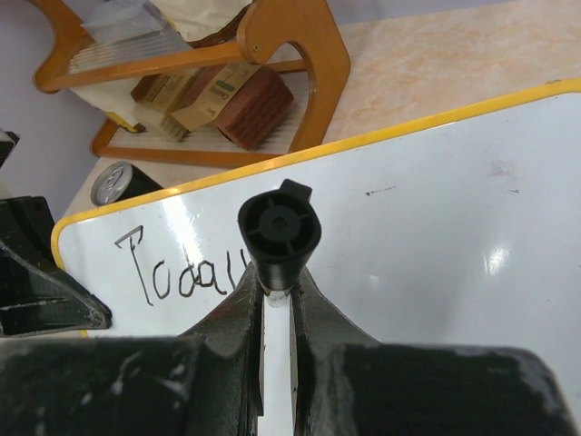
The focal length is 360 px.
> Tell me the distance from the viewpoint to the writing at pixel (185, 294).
About 23.3 cm.
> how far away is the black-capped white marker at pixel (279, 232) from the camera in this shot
About 7.3 cm.
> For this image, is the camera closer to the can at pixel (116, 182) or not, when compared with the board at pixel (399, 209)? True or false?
False.
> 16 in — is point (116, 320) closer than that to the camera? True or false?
True.
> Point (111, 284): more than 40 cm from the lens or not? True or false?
False.
